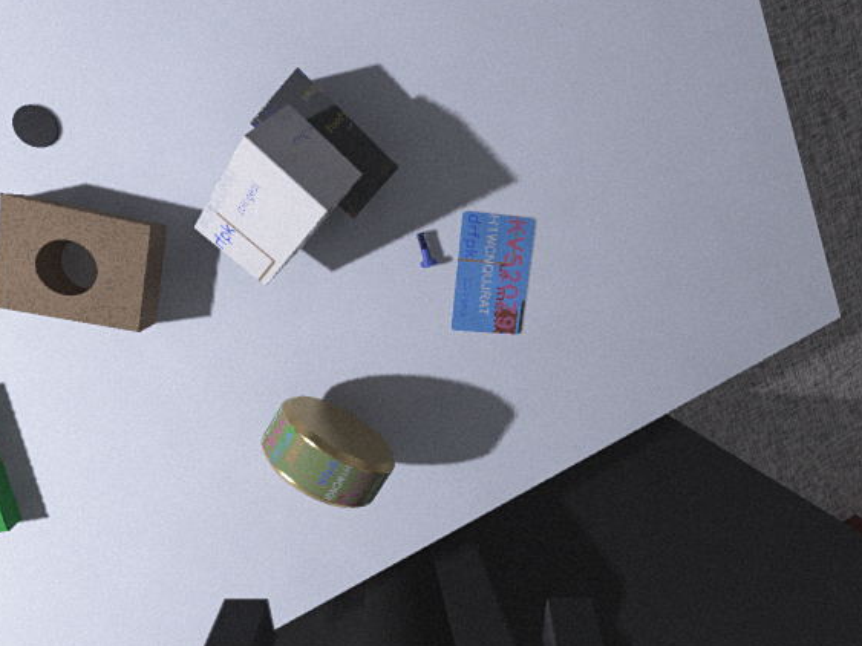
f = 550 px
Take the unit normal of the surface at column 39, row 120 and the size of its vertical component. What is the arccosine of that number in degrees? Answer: 0
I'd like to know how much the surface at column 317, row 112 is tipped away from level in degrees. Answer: 0
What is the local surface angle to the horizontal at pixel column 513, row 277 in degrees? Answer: 0
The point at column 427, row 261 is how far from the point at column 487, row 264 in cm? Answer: 4.6
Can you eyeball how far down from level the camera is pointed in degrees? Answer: 77
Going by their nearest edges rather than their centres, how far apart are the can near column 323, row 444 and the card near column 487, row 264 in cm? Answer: 9.3
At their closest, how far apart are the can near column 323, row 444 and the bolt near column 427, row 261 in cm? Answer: 11.7
